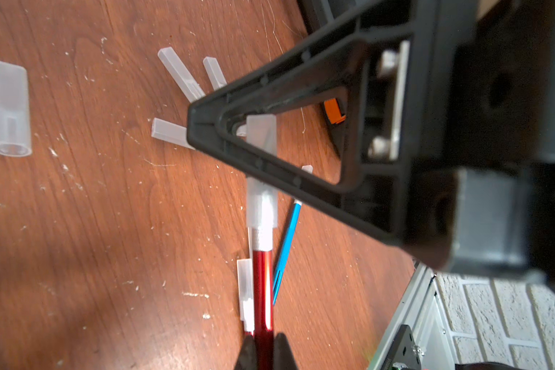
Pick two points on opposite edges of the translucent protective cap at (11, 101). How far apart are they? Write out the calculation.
Actual size ≈ 4.3 cm
Edges: (11, 64), (11, 156)
Size in pixels = 156 - 64 = 92 px
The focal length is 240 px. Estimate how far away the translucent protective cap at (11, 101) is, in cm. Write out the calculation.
Distance from the camera = focal length × actual size / size in pixels = 240 × 4.3 / 92 = 11.2 cm
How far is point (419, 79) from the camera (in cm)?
6.9
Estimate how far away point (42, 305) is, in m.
0.110
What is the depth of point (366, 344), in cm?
30.6
